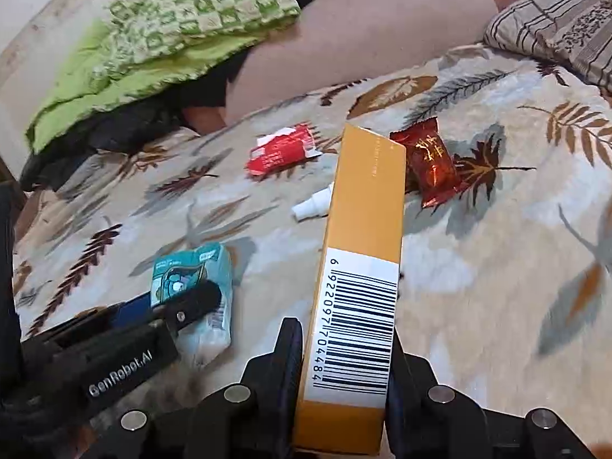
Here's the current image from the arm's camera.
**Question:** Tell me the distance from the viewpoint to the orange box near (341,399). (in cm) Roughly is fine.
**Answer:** approx. 8 cm

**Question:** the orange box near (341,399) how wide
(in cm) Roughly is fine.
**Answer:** approx. 2 cm

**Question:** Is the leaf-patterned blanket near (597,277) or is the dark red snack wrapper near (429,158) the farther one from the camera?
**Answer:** the dark red snack wrapper

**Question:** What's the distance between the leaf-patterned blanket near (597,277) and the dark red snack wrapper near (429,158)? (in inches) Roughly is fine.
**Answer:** approx. 6 in

